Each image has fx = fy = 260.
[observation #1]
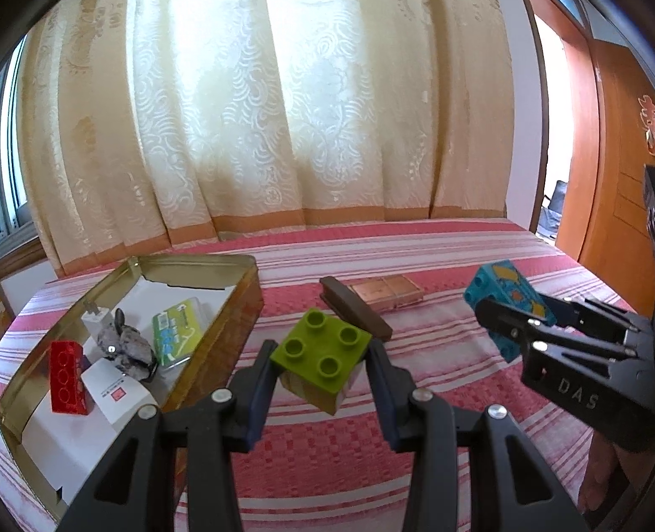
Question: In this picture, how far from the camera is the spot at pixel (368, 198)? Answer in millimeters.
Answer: 452 mm.

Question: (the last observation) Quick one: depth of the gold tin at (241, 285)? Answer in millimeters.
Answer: 208 mm.

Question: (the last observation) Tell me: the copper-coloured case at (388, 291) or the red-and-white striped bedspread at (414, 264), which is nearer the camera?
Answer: The copper-coloured case.

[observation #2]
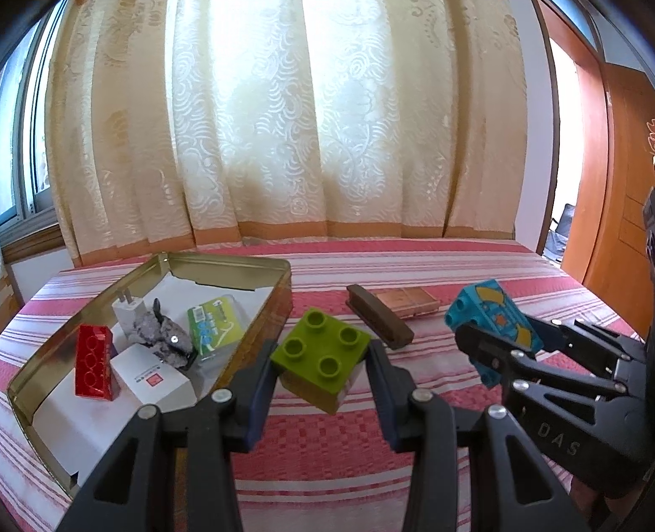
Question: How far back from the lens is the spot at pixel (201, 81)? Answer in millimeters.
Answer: 289 mm.

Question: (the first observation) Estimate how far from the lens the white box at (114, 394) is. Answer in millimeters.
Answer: 116 mm.

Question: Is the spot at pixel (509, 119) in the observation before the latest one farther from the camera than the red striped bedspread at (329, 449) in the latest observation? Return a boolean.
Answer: True

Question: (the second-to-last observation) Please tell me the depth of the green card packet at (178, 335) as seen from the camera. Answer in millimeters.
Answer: 175 mm.

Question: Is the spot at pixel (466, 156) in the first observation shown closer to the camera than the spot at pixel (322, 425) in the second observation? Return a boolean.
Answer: False

